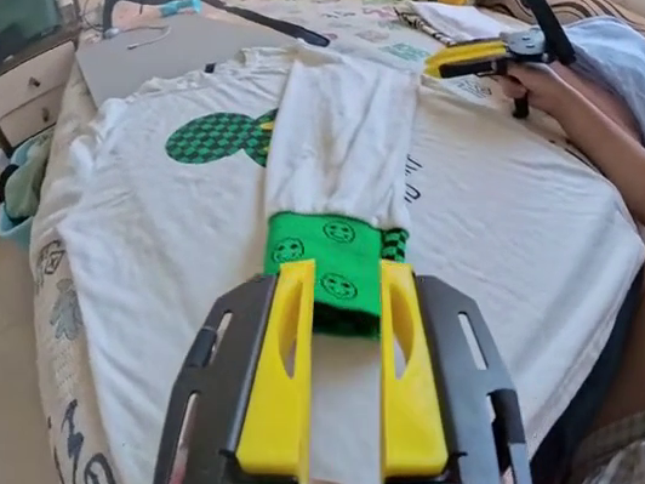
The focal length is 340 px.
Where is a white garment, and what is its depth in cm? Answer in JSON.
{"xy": [341, 141], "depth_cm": 41.9}
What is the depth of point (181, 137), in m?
0.447
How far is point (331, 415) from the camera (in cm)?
22.6
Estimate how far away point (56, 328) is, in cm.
26.7
